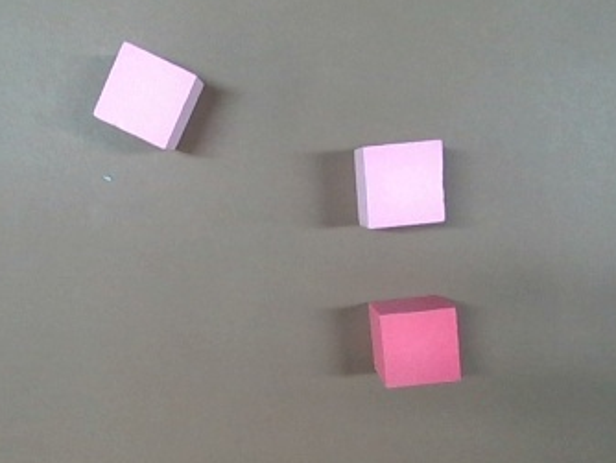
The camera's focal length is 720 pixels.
<question>Ignore everything else; how wide is the block located at x=148, y=100?
a. 0.07 meters b. 0.03 meters</question>
<answer>a</answer>
<question>How far back from the lens is the block located at x=148, y=100?
a. 0.79 meters b. 0.36 meters c. 0.53 meters d. 0.24 meters</question>
<answer>c</answer>
<question>how wide is the reddish-pink foam cube located at x=415, y=331, more than 0.08 meters?
a. No b. Yes</question>
<answer>a</answer>
